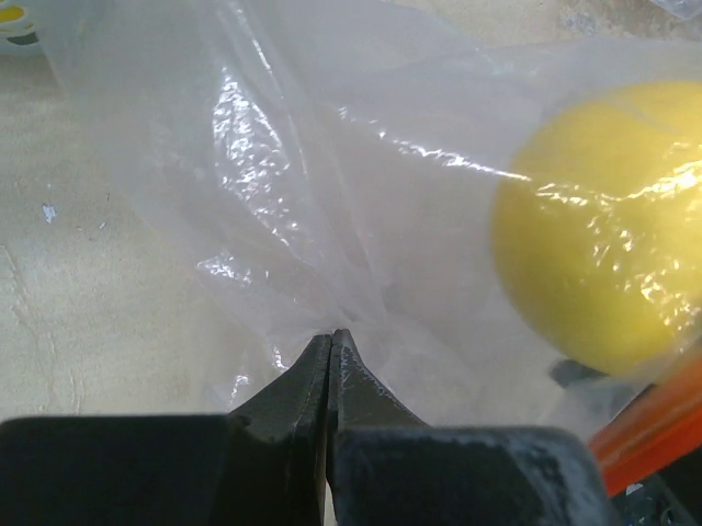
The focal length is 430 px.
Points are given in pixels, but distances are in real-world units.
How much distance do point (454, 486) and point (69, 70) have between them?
24.7cm

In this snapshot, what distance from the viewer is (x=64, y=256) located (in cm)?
20.4

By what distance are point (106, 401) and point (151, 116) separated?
5.73 inches

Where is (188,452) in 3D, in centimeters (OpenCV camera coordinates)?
(-1.2, 1.4, 3.1)

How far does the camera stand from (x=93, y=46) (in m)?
0.203

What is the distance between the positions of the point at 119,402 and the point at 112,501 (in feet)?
0.723

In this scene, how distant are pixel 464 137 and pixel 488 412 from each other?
181mm

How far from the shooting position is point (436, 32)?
262 millimetres

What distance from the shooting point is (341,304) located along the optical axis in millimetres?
251

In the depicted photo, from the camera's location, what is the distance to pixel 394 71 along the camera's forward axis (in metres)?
0.254

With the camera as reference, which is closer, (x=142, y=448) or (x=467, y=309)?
(x=142, y=448)

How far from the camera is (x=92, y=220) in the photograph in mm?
207

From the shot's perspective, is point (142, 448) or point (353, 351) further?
point (353, 351)

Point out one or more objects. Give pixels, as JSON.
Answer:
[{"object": "clear zip-top bag", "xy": [329, 197]}]

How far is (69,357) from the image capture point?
207 mm

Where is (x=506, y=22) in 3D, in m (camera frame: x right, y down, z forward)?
(0.099, -0.161, 0.279)

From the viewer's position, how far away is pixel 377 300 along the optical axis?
261 mm

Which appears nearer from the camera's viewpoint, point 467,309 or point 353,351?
point 353,351
